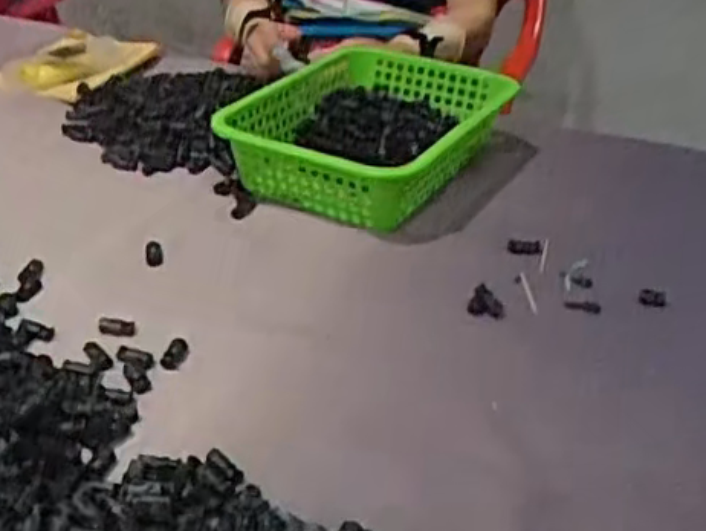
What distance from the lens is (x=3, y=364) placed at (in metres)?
0.617

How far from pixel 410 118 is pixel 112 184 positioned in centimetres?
32.2

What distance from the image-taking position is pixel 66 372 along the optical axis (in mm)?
630

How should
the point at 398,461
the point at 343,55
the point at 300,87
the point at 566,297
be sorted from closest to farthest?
the point at 398,461 < the point at 566,297 < the point at 300,87 < the point at 343,55

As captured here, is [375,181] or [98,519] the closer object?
[98,519]

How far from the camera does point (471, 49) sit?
129.7cm

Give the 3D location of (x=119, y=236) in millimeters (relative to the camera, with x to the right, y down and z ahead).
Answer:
(-208, -26, 803)

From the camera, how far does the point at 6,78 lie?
1.115 meters

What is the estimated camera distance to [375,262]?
31.49 inches

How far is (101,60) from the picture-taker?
1120mm

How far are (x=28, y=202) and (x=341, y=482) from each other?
1.396 ft

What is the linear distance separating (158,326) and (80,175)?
11.85 inches

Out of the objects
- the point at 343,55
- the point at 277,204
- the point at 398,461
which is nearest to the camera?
the point at 398,461

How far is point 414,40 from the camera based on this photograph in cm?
119.9

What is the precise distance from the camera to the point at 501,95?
37.61 inches

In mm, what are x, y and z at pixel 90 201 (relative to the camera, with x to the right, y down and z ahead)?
(-250, -61, 860)

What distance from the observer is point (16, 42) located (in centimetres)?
116.3

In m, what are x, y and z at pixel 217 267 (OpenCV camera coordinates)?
(-0.117, 0.001, 0.781)

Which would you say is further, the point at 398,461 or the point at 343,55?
the point at 343,55

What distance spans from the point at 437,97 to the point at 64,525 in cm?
68.6

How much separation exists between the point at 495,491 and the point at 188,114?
58.2 cm

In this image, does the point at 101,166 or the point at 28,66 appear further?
the point at 28,66

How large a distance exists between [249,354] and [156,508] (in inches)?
7.48
